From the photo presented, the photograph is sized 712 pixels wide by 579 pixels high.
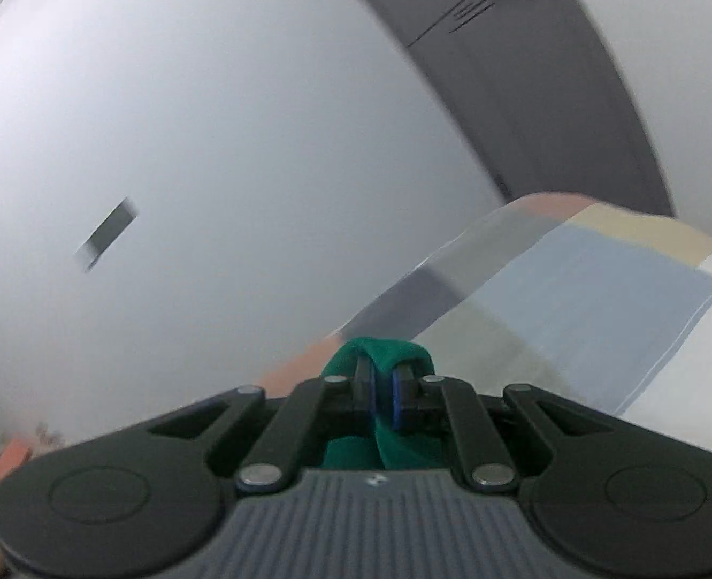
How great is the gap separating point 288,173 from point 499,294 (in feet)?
4.171

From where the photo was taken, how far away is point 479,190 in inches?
63.20

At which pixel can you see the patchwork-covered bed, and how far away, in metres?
(613, 298), 0.262 metres

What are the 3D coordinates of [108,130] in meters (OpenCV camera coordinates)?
(-1.044, -0.643, 1.327)

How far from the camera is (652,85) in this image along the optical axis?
1.896 feet

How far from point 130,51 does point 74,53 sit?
0.316 metres

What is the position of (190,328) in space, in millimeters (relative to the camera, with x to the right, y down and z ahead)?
(-694, 168, 1564)

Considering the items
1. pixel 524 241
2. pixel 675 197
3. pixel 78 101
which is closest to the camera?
pixel 524 241

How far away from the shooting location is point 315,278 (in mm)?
1590

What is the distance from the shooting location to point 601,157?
34.77 inches

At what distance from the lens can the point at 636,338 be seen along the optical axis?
0.221 metres

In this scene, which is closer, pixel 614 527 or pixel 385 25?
pixel 614 527

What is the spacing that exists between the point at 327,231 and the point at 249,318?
474 millimetres

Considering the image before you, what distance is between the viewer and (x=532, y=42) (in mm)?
822

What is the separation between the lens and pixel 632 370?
20.8cm

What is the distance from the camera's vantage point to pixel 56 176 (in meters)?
1.319

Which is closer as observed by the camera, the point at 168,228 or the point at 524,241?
the point at 524,241

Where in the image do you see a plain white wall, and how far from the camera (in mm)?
(201, 148), 1415 mm

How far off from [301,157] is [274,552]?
155.3 centimetres
